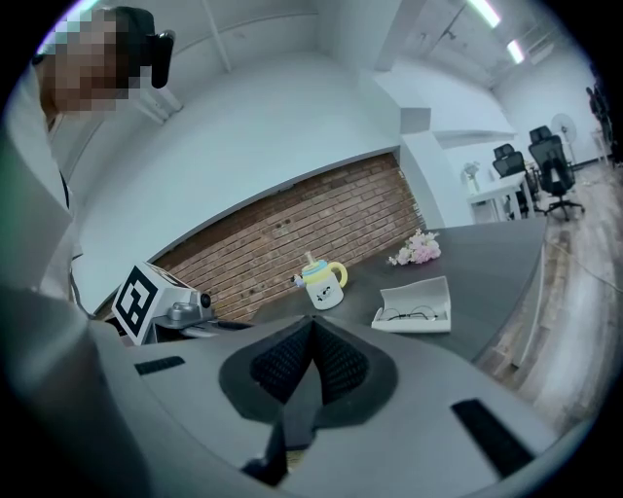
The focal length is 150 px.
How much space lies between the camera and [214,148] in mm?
872

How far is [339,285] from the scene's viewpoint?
1.720 feet

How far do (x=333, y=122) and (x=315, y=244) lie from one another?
0.958 m

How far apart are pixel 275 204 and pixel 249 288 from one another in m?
0.648

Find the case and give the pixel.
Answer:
[414, 307]

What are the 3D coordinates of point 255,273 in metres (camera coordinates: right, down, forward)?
(-0.420, 0.204, 1.023)

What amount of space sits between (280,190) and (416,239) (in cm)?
91.6

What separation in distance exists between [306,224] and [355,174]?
0.559m

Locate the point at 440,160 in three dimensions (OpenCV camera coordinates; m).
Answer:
(1.072, -0.725, 0.901)

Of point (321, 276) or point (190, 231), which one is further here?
point (190, 231)

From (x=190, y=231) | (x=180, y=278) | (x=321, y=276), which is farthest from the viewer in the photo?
(x=180, y=278)

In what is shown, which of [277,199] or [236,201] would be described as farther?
[277,199]

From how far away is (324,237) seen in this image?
1.051 m

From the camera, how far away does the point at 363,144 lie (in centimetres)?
93.7

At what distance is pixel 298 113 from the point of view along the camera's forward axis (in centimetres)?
91.0

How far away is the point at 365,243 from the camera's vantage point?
1.064 meters

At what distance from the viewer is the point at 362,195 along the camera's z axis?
1.069 meters

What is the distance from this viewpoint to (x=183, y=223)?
0.865 m
